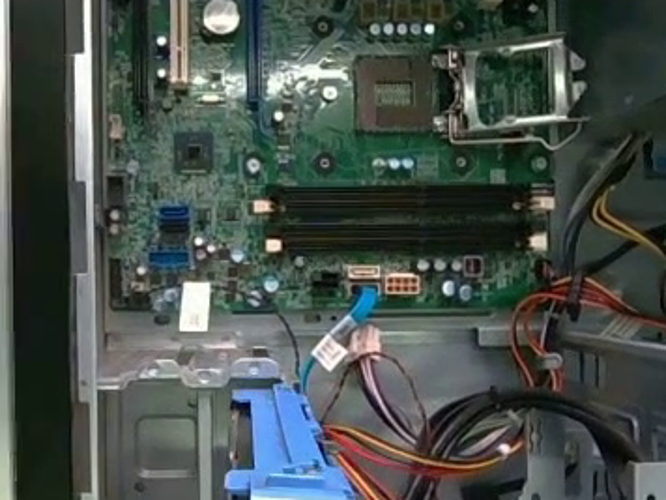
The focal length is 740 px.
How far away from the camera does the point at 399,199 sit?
0.412m

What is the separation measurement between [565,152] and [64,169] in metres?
0.299

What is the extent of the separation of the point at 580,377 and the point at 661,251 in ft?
0.238

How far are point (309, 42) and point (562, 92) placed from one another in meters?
0.136

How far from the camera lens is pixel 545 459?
1.241ft

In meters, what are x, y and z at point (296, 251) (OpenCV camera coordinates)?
(-0.021, 0.001, 0.406)

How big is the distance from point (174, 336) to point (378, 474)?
135 millimetres

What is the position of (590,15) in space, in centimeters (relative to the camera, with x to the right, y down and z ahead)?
(13.0, -11.9, 40.0)

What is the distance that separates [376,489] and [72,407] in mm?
168

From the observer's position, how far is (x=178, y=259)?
0.396 m

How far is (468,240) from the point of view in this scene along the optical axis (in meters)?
0.417

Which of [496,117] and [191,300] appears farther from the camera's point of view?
[496,117]

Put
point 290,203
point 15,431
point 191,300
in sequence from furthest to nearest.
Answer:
point 290,203 → point 191,300 → point 15,431

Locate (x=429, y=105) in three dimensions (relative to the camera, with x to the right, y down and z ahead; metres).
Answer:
(0.052, -0.079, 0.419)

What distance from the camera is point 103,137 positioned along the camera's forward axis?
39.5 cm

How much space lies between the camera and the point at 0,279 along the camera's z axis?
405 millimetres

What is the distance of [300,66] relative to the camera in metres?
0.412

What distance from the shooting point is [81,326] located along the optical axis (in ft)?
0.809

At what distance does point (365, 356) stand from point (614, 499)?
13.6 centimetres

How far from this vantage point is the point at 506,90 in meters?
0.426

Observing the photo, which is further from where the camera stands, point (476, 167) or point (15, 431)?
point (476, 167)

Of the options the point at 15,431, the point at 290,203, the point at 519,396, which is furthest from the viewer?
the point at 290,203

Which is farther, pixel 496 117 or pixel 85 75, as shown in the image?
pixel 496 117
